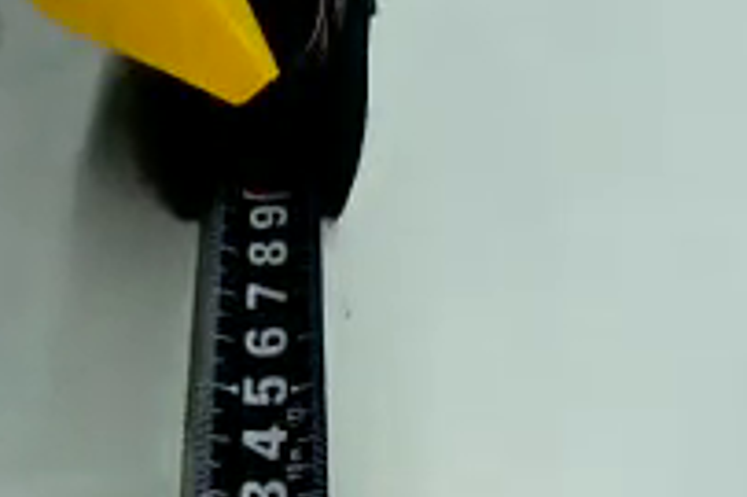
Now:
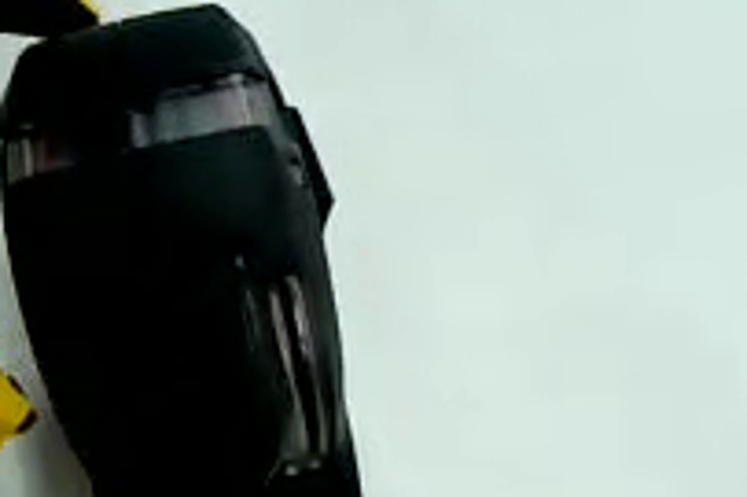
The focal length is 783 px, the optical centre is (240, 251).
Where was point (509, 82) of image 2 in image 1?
out of view
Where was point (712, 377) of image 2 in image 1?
[731, 222]
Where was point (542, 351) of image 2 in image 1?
[582, 147]
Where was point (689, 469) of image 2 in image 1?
[688, 283]
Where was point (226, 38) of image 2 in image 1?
out of view
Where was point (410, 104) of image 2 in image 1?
out of view
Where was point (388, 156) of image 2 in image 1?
out of view
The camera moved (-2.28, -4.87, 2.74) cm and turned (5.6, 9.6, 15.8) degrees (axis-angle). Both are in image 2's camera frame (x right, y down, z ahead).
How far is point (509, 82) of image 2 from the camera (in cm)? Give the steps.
In image 1: out of view, so can't triangulate
Depth by eye ≈ 22.4 cm
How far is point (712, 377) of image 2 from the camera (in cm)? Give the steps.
In image 1: (731, 222)
Lens distortion: too large to triangulate
Depth by eye ≈ 15.9 cm
